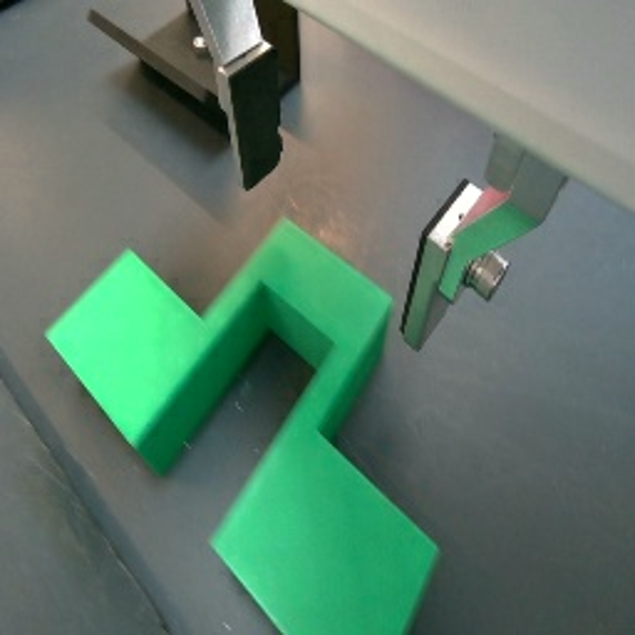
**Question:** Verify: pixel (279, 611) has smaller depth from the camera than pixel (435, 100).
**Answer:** Yes

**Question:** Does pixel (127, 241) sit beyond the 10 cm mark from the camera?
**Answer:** Yes

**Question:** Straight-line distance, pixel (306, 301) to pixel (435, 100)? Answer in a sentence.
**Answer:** Pixel (306, 301) and pixel (435, 100) sit about 17.7 cm from each other.

